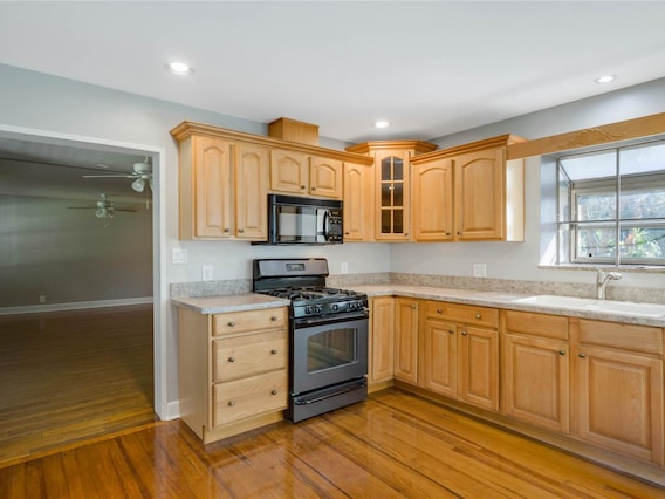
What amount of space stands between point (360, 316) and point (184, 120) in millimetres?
2172

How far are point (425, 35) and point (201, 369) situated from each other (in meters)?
2.51

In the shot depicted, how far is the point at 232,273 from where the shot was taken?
3.35 metres

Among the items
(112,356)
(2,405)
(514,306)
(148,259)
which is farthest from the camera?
(148,259)

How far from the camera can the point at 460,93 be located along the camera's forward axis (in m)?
2.89

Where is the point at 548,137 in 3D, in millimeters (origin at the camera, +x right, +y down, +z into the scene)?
(1719, -890, 3084)

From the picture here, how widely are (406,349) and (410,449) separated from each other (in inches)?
41.4

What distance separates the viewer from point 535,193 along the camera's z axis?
3.26 metres

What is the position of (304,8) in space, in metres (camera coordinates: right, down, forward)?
(-0.13, -1.16, 1.85)

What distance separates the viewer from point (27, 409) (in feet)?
10.4

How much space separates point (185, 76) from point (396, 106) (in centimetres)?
161

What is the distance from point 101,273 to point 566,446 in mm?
9284

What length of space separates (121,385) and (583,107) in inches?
185

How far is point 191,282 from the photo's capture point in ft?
10.2

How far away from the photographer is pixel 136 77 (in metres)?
2.59

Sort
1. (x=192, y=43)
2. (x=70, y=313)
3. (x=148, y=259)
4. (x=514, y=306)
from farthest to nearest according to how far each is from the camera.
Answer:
(x=148, y=259) → (x=70, y=313) → (x=514, y=306) → (x=192, y=43)

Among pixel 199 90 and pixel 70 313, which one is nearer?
pixel 199 90

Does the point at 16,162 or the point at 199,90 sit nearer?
the point at 199,90

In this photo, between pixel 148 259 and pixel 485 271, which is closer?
pixel 485 271

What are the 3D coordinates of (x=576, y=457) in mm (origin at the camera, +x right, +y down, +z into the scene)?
(1555, 1324, 2472)

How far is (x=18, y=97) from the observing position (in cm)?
245

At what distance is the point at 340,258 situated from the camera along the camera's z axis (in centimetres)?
408

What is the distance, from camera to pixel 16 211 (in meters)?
7.73
